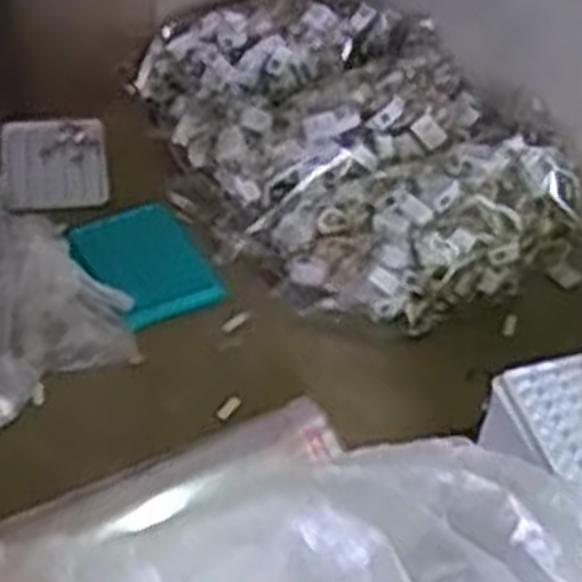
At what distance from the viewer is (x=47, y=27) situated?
1.376 metres

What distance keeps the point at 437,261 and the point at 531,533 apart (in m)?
0.526

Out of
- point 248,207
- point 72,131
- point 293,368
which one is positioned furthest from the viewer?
point 72,131

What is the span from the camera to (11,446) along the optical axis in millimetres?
888

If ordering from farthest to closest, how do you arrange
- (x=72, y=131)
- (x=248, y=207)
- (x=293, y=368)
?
(x=72, y=131)
(x=248, y=207)
(x=293, y=368)

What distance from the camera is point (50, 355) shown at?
92.9cm

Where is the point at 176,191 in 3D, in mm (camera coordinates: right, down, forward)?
(-99, -85, 1097)

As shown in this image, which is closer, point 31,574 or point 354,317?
point 31,574

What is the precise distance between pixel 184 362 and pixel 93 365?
6.9 centimetres

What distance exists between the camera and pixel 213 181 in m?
1.067

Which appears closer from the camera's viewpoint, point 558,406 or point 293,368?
point 558,406

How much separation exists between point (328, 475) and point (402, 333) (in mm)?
583

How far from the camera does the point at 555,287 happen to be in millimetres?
1044

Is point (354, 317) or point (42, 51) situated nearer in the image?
point (354, 317)

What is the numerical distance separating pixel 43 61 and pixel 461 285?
64.6 cm

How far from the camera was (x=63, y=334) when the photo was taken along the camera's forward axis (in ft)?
3.046

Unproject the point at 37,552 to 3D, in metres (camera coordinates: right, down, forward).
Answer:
(-0.071, 0.073, 0.346)

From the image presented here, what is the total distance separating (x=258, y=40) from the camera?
1147 millimetres

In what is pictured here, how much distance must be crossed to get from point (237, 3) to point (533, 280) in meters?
0.385

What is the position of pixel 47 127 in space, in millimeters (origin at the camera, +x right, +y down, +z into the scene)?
(-225, -150, 1174)

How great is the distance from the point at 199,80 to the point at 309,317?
0.272 m

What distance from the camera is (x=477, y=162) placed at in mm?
990

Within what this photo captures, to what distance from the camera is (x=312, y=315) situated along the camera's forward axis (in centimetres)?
99.2
